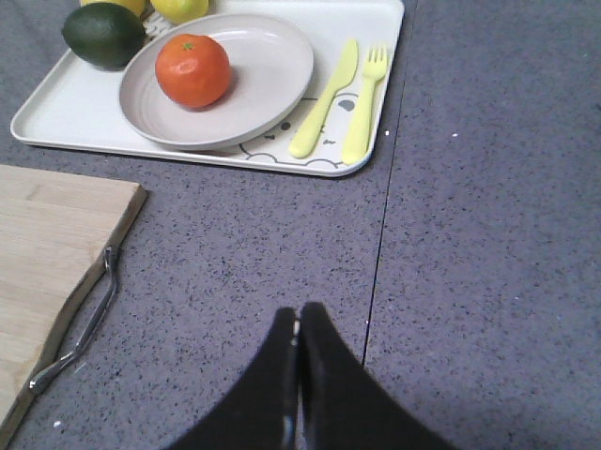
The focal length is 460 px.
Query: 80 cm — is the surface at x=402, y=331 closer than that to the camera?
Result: yep
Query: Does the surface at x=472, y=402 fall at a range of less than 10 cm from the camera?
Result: nope
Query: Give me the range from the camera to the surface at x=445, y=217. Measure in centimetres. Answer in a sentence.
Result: The photo places the surface at x=445, y=217 at a depth of 36.4 cm.
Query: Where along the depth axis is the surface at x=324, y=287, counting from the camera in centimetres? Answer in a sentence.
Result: The camera's distance to the surface at x=324, y=287 comes out to 34.2 cm.
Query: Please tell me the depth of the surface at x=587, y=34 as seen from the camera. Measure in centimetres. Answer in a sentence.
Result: The photo places the surface at x=587, y=34 at a depth of 46.8 cm.
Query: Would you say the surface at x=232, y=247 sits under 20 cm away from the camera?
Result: nope
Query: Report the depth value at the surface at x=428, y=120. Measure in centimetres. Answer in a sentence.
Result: Along the camera's viewing axis, the surface at x=428, y=120 is 42.8 cm out.
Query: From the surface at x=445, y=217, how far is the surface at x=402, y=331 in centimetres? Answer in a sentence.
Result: A straight line from the surface at x=445, y=217 to the surface at x=402, y=331 would be 10.2 cm long.
